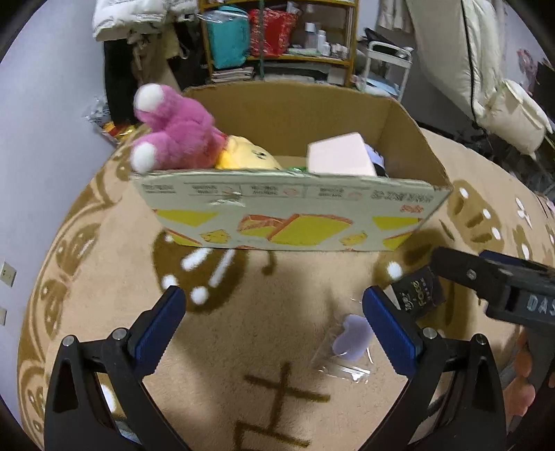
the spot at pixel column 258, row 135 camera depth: 254 millimeters.
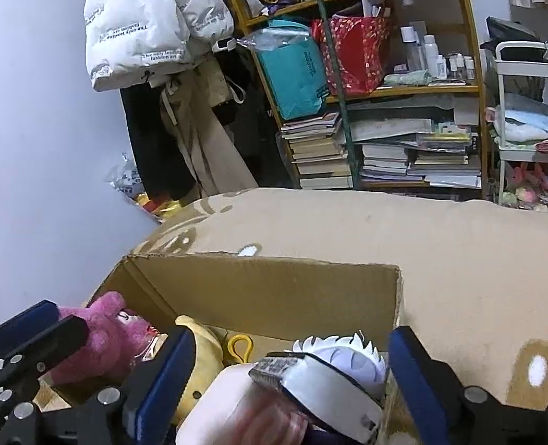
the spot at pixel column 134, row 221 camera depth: 1282 millimeters.
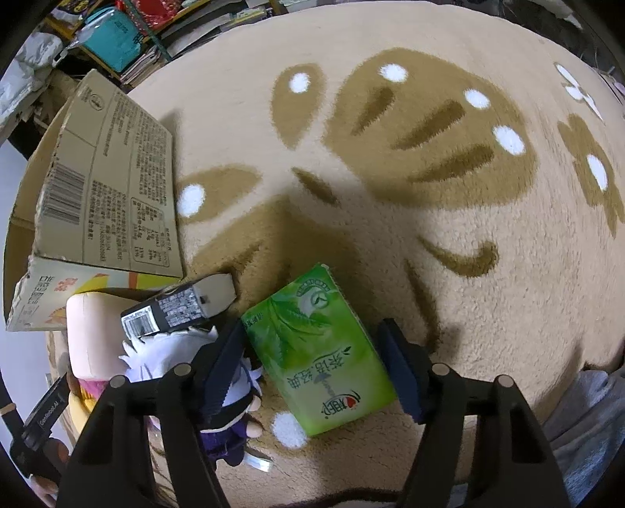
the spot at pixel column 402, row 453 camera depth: 105 millimeters.
